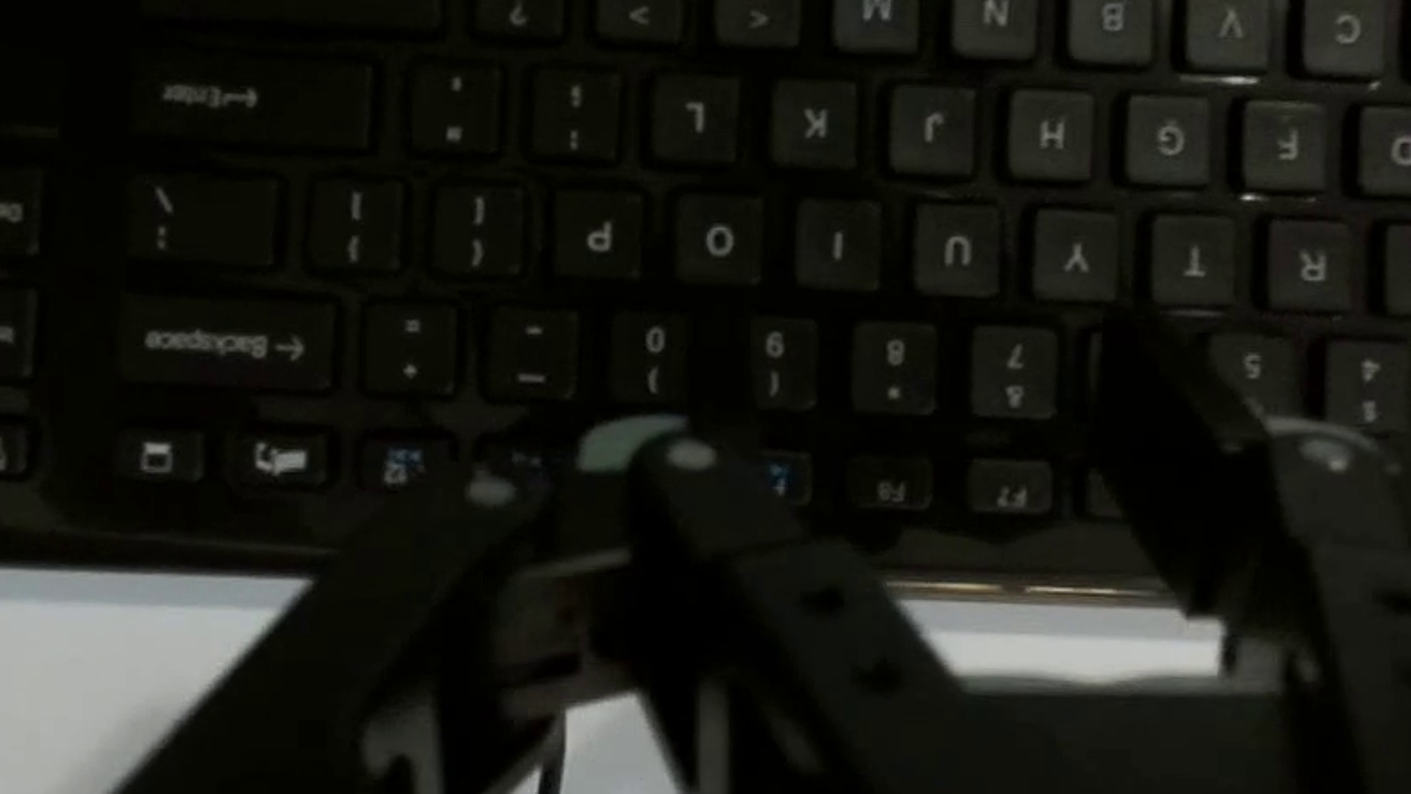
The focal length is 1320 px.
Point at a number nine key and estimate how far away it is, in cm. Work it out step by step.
Pixel: (783, 367)
Edge pixels: (785, 318), (785, 410)
Apparent size = 410 - 318 = 92 px
Actual size: about 1.4 cm
Distance = focal length * actual size / apparent size = 1320 * 1.4 / 92 = 20.1 cm
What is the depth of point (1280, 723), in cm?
9.2
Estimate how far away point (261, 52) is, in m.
0.21
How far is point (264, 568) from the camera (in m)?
0.21
